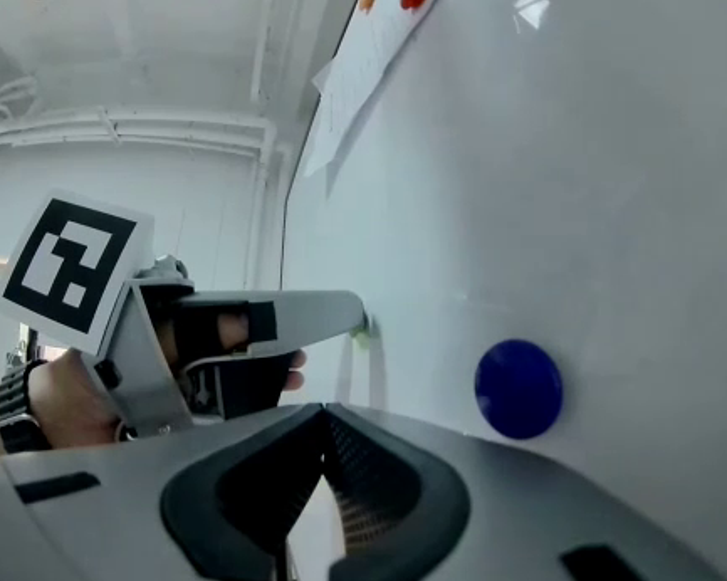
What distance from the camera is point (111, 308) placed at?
0.227ft

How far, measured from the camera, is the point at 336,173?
261mm

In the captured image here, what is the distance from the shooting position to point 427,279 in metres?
0.12

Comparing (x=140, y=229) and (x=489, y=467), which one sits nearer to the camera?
(x=489, y=467)

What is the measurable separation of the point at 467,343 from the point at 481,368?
0.060 ft

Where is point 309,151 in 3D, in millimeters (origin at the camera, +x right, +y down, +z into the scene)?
(-93, -257, 426)

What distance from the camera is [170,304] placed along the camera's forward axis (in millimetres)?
91

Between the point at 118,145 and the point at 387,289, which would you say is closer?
the point at 387,289

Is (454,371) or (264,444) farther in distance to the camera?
(454,371)

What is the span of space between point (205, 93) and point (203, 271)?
1613mm

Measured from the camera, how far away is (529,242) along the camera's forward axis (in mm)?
75

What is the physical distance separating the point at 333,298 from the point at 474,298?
7.8 centimetres

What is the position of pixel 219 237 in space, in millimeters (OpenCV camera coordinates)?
(-999, -374, 1568)

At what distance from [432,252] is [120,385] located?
0.15 m

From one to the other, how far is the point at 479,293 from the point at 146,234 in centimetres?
13.9

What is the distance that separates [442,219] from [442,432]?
86mm

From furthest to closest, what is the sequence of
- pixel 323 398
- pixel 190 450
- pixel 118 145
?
pixel 118 145
pixel 323 398
pixel 190 450

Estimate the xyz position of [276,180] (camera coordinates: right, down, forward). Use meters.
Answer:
(-0.664, -0.868, 1.807)

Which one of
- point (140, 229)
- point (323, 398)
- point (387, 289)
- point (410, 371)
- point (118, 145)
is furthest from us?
point (118, 145)

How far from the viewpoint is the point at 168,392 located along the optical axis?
84 millimetres

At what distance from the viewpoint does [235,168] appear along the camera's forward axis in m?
1.71

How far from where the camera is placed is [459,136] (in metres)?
0.10

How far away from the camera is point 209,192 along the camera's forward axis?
159.1 centimetres
